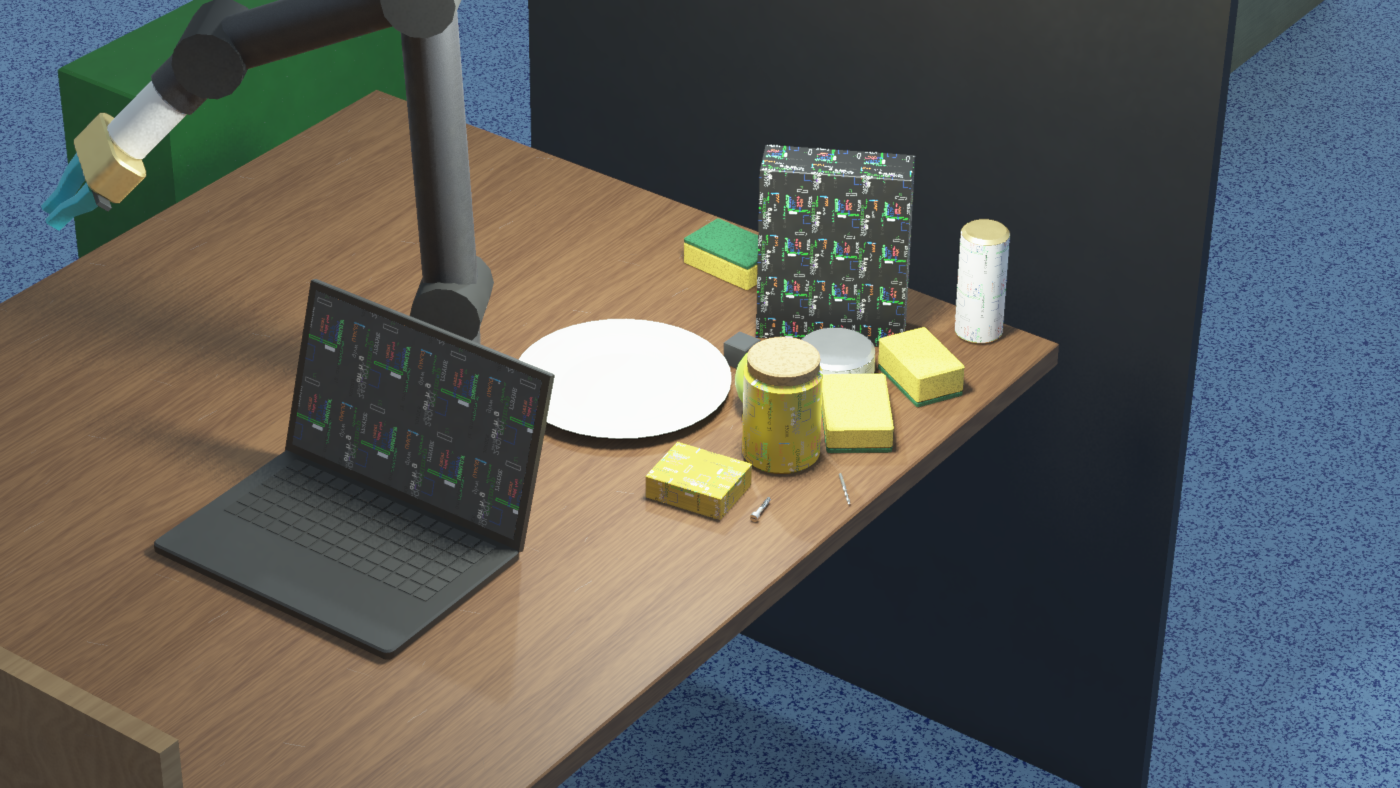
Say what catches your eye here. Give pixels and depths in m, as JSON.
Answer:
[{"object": "cube", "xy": [738, 348], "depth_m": 3.445}, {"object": "plate", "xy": [629, 377], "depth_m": 3.438}]

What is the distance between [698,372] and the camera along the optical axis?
343.7 cm

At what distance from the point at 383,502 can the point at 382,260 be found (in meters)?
0.504

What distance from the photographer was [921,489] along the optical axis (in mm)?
4193

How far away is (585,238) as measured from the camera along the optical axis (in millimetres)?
3694

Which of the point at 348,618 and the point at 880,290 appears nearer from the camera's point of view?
the point at 348,618

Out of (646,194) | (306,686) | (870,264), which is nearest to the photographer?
(306,686)

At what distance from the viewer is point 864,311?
3479mm

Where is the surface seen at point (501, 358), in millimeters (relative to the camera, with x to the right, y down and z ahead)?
(-196, -35, 3125)

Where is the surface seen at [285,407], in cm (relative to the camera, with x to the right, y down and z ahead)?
(-44.4, 1.4, 338.8)

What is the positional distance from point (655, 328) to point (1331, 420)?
184.8cm

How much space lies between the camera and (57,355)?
11.382 ft

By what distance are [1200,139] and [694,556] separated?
0.898 meters

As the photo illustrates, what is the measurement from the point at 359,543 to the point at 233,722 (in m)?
0.285

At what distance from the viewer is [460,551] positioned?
315.1 centimetres

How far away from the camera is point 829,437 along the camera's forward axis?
331.5 cm

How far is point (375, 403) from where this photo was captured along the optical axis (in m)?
3.222

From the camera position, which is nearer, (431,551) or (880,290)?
(431,551)
